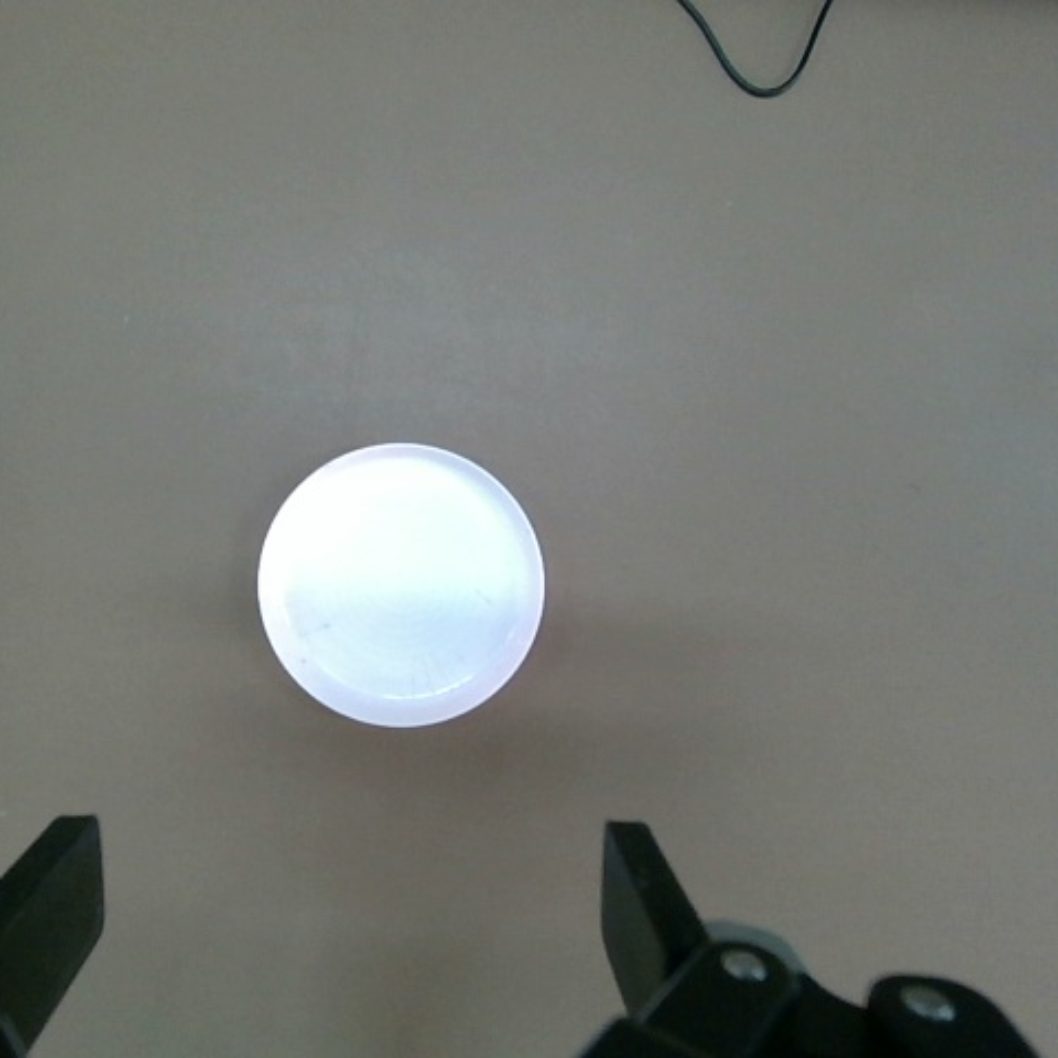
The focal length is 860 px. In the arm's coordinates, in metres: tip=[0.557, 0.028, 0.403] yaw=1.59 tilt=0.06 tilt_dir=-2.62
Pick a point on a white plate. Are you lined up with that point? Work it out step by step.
White plate: pixel (402, 583)
Going straight down, the gripper lands at: (414, 584)
Offset right in the image: about -0.008 m
Offset up in the image: about 0.001 m
Image right, in the arm's axes = (cos(yaw), sin(yaw)) = (cos(1.59), sin(1.59)) = (-0.019, 1.000)
Image up, in the arm's axes = (-sin(yaw), cos(yaw)) = (-1.000, -0.019)
Move = offset right * image right + offset up * image up = -0.008 * (-0.019, 1.000) + 0.001 * (-1.000, -0.019) = (-0.001, -0.008) m
Target = tip + move = (0.557, 0.028) + (-0.001, -0.008) = (0.556, 0.020) m
Distance to move = sqrt((-0.001)^2 + (-0.008)^2) = 0.008 m
Lined up (within 0.02 m)? 0.008 < 0.02, so yes
